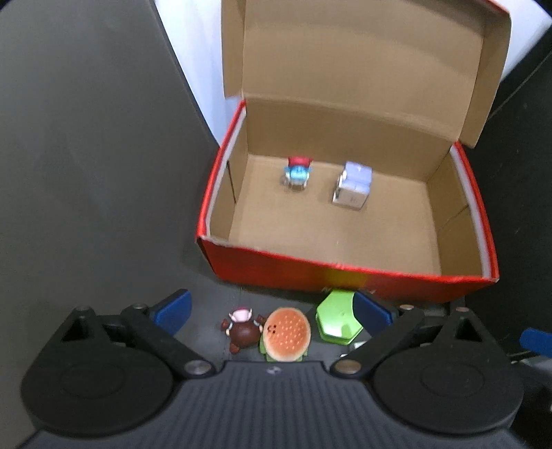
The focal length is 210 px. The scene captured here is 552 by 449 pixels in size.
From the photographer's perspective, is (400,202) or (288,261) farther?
(400,202)

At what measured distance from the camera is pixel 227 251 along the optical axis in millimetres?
187

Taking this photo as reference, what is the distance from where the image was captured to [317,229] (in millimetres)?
286

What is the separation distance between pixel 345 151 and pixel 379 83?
0.406 ft

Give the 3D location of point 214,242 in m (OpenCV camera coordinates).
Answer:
(-0.050, 0.011, 0.179)

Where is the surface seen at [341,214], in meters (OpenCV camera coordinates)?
(0.098, -0.022, 0.291)

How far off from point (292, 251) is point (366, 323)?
177 mm

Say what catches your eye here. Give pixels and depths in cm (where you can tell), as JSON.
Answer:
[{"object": "pale cube", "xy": [354, 185], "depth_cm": 26.5}, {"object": "burger toy", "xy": [287, 333]}]

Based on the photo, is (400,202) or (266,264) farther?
(400,202)

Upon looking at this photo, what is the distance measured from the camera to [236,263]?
20.4 cm

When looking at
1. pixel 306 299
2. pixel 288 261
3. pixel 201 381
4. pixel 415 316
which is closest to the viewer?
pixel 201 381

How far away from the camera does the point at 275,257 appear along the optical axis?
17.8 cm

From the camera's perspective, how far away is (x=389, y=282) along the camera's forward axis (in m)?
0.184

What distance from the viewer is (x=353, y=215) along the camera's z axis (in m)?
0.290

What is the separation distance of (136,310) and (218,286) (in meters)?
0.184

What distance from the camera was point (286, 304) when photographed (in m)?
0.252

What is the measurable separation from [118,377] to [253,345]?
20.4cm

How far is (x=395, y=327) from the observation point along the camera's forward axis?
6.8cm
